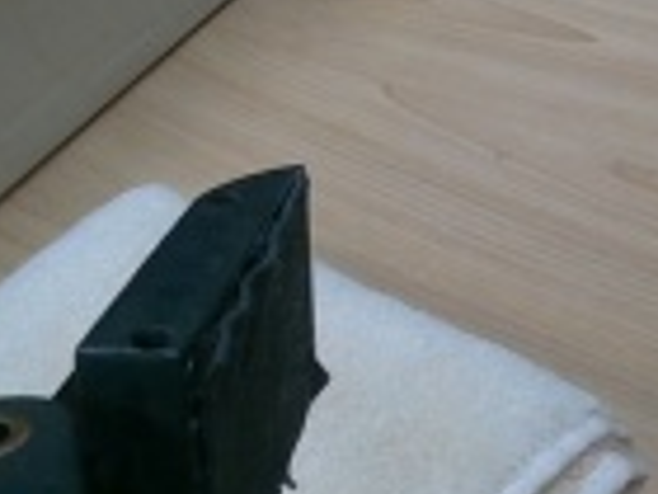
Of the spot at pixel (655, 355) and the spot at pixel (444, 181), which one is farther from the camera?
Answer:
The spot at pixel (444, 181)
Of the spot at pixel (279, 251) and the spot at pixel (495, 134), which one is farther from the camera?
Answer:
The spot at pixel (495, 134)
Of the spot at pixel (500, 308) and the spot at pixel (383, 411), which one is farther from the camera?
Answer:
The spot at pixel (500, 308)
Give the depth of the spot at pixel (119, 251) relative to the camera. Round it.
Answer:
About 25 centimeters
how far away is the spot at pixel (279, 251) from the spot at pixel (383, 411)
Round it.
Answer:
About 12 centimeters
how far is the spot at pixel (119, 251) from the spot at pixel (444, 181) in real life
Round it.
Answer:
About 11 centimeters
